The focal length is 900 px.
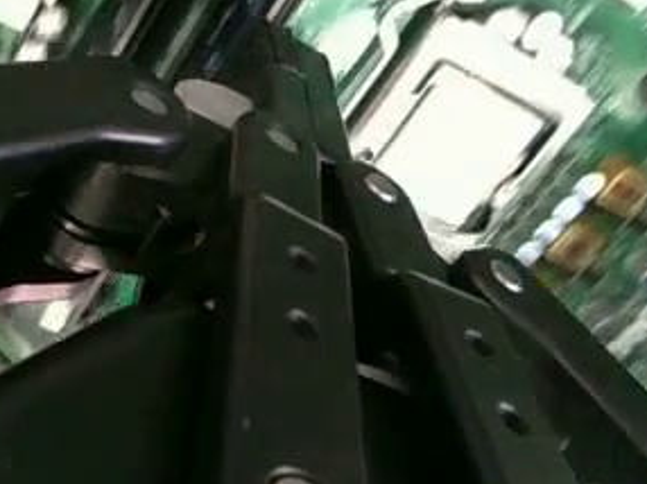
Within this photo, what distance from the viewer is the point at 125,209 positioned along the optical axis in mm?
111

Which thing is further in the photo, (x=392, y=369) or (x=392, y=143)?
(x=392, y=143)

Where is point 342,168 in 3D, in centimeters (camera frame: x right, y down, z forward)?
(0.3, -1.1, 13.2)

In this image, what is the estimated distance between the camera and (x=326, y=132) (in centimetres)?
14.3

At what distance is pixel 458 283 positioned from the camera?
126 millimetres

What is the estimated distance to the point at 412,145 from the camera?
0.691 feet

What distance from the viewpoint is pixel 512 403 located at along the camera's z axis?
9.3 cm

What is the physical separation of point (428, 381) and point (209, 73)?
0.12m

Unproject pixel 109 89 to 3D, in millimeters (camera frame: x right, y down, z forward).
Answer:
(-27, -19, 110)

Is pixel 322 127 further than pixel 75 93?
Yes

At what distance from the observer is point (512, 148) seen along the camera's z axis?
21.6 cm

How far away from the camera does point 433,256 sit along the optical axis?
12.2cm

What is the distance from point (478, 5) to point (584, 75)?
3.3 cm

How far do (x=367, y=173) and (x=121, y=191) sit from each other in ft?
0.13

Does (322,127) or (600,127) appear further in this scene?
(600,127)

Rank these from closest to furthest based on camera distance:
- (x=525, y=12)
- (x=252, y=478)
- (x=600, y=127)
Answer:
1. (x=252, y=478)
2. (x=525, y=12)
3. (x=600, y=127)

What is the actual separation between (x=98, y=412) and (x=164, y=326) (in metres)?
0.01

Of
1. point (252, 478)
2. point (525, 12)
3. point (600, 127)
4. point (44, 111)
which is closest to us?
point (252, 478)

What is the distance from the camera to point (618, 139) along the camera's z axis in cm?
22.5

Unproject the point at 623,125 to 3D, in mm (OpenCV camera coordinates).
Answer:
(71, -28, 223)

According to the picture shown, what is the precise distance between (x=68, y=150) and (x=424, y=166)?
126 millimetres

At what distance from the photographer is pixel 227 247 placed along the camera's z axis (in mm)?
95
